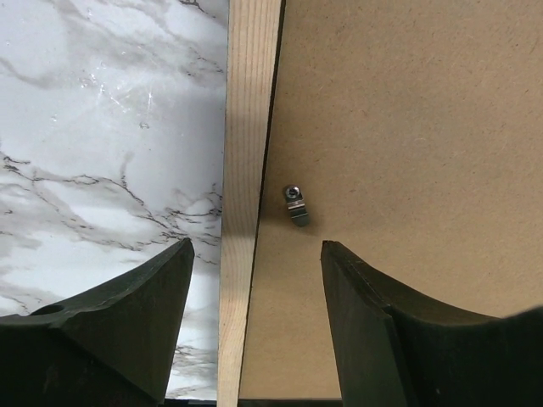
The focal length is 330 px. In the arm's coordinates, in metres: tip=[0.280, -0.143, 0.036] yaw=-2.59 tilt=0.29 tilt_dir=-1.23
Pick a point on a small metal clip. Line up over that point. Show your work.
Small metal clip: pixel (293, 195)
Going straight down, the gripper lands at: (259, 236)
Offset right in the image ~ 0.016 m
Offset up in the image ~ 0.018 m
Image right, in the arm's axes = (cos(yaw), sin(yaw)) = (cos(-2.59), sin(-2.59)) = (-0.852, -0.524)
Image up, in the arm's axes = (-sin(yaw), cos(yaw)) = (0.524, -0.852)
Move = offset right * image right + offset up * image up = 0.016 * (-0.852, -0.524) + 0.018 * (0.524, -0.852) = (-0.004, -0.024) m
New position = tip + move = (0.280, -0.143) + (-0.004, -0.024) = (0.276, -0.167) m
Length of the move = sqrt((-0.004)**2 + (-0.024)**2) = 0.024 m
Already lined up (within 0.02 m)? 0.024 >= 0.02, so no
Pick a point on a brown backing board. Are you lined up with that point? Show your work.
Brown backing board: pixel (408, 119)
Going straight down, the gripper lands at: (259, 236)
Offset right in the image ~ 0.062 m
Offset up in the image ~ 0.053 m
Image right, in the arm's axes = (cos(yaw), sin(yaw)) = (cos(-2.59), sin(-2.59)) = (-0.852, -0.524)
Image up, in the arm's axes = (-sin(yaw), cos(yaw)) = (0.524, -0.852)
Move = offset right * image right + offset up * image up = 0.062 * (-0.852, -0.524) + 0.053 * (0.524, -0.852) = (-0.025, -0.078) m
New position = tip + move = (0.280, -0.143) + (-0.025, -0.078) = (0.255, -0.221) m
Length of the move = sqrt((-0.025)**2 + (-0.078)**2) = 0.082 m
Lined up (within 0.02 m)? 0.082 >= 0.02, so no
